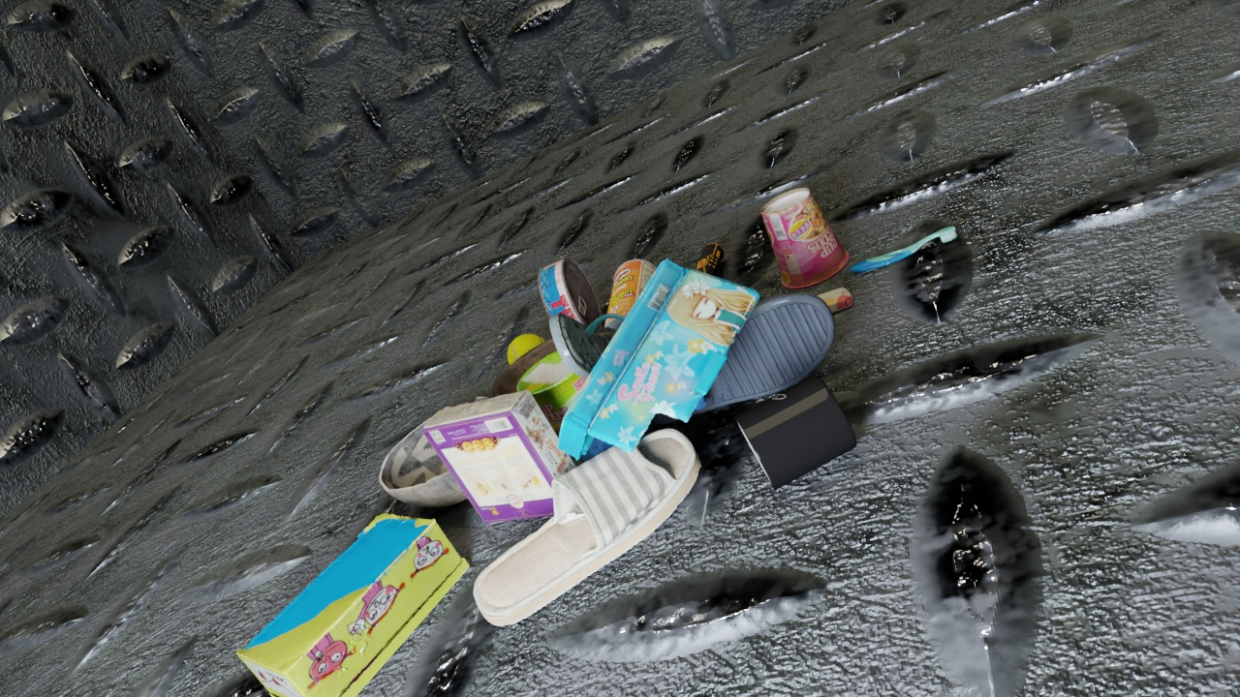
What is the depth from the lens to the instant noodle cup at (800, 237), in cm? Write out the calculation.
Opposite edges: (778, 195), (821, 282)
True size across the line of sight ≈ 13.1 cm
Apparent size = √((821 − 778)² + (282 − 195)²) = 97 px
Focal length ≈ 890 px
Distance from the camera = focal length × true size / apparent size = 890 × 13.1 / 97 = 120.2 cm
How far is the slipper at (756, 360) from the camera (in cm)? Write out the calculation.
Opposite edges: (695, 412), (824, 304)
True size across the line of sight ≈ 19.5 cm
Apparent size = √((824 − 695)² + (412 − 304)²) = 168 px
Distance from the camera = focal length × true size / apparent size = 890 × 19.5 / 168 = 103.3 cm
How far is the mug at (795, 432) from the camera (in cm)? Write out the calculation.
Opposite edges: (753, 452), (840, 406)
True size across the line of sight ≈ 9.5 cm
Apparent size = √((840 − 753)² + (452 − 406)²) = 98 px
Distance from the camera = focal length × true size / apparent size = 890 × 9.5 / 98 = 86.3 cm
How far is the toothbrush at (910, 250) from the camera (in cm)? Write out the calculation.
Opposite edges: (850, 271), (956, 230)
True size across the line of sight ≈ 14.3 cm
Apparent size = √((956 − 850)² + (271 − 230)²) = 114 px
Distance from the camera = focal length × true size / apparent size = 890 × 14.3 / 114 = 111.6 cm
